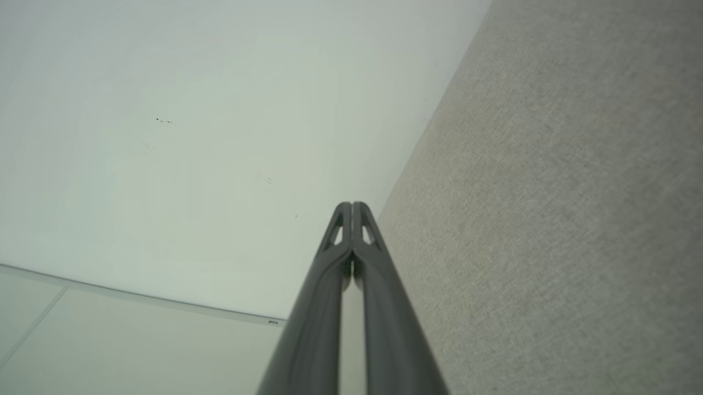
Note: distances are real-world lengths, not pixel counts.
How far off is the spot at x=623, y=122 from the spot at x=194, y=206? 84.2 cm
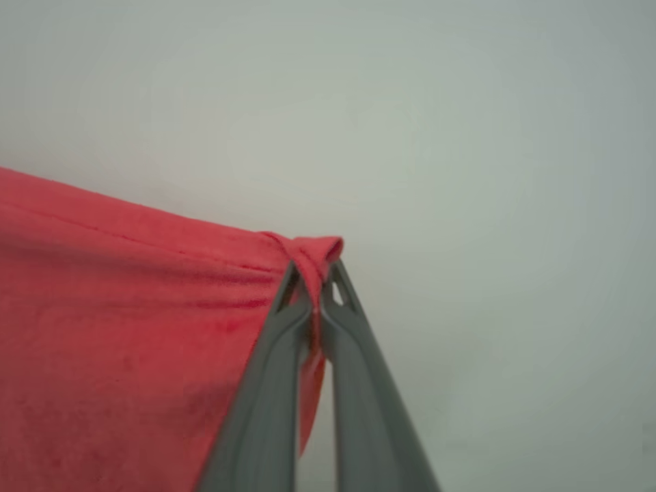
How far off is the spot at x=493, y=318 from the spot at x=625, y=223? 10.2 cm
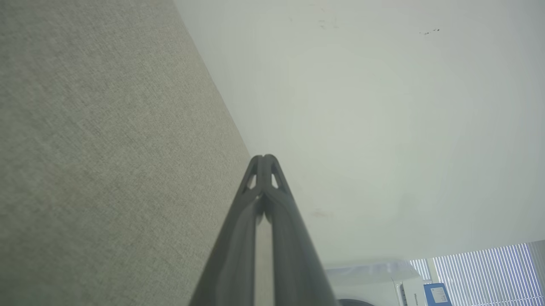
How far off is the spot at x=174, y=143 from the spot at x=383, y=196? 83.8 cm
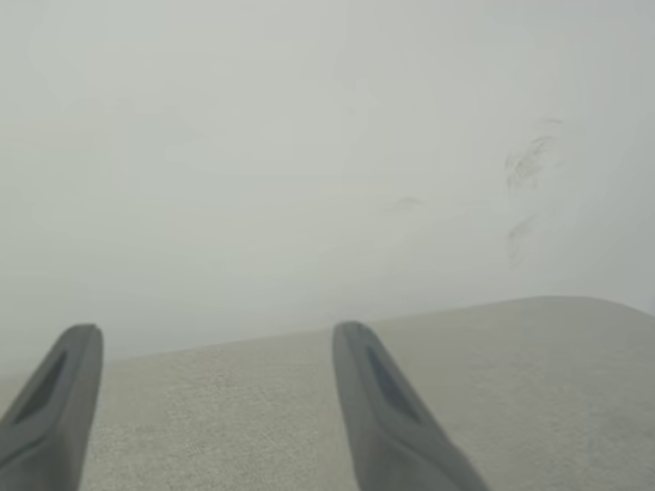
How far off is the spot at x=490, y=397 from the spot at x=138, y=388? 24.5 cm
